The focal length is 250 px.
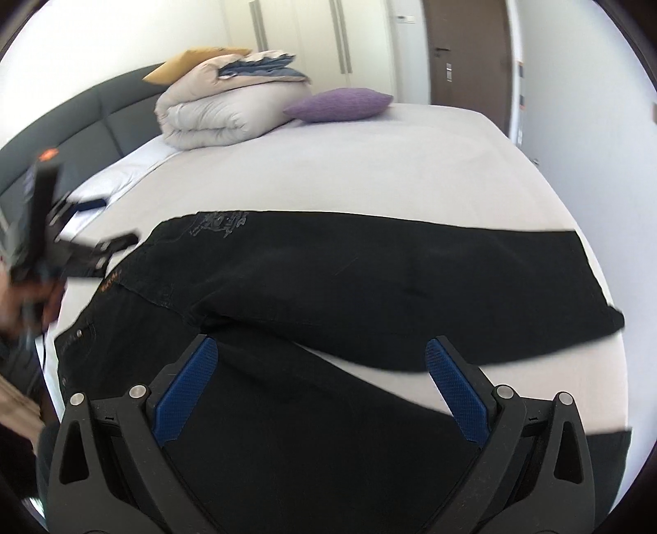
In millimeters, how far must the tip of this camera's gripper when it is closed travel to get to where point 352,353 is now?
119

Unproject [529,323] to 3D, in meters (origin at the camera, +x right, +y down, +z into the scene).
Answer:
(0.236, 0.063, 0.212)

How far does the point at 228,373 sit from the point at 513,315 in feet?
1.035

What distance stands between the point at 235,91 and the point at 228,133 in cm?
19.2

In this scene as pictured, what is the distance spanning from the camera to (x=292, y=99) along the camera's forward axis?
0.987 m

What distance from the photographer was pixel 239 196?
1.727 ft

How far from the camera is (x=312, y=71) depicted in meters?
1.901

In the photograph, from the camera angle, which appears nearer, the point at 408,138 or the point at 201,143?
the point at 408,138

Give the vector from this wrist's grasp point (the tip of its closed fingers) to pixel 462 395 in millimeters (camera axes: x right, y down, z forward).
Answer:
(51, 10, -55)

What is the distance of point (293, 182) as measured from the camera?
525 mm

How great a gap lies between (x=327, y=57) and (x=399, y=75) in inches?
27.78

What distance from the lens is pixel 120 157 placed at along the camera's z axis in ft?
3.812

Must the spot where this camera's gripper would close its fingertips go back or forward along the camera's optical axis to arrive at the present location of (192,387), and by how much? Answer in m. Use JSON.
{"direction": "back", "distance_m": 0.045}

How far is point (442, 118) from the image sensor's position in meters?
0.832

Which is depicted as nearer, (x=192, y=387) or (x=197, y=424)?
(x=192, y=387)

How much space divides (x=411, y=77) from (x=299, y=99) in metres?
1.896

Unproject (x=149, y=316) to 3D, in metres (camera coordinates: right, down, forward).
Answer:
(-0.243, 0.068, 0.295)

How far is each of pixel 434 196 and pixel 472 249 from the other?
0.151 m

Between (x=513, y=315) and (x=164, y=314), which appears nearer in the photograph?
(x=513, y=315)

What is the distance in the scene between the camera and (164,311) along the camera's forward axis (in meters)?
0.300

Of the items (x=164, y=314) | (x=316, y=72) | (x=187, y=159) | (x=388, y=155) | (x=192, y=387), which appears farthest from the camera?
(x=316, y=72)

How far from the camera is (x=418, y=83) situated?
203.8 cm

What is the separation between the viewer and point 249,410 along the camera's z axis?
0.202m

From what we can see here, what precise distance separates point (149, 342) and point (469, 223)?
497 mm

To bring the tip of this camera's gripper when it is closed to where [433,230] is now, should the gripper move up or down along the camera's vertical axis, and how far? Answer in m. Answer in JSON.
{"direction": "up", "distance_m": 0.092}

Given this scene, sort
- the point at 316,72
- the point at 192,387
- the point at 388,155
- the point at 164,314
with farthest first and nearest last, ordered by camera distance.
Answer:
the point at 316,72 → the point at 388,155 → the point at 164,314 → the point at 192,387

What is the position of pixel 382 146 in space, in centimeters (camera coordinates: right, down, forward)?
(16.3, -32.5, 60.6)
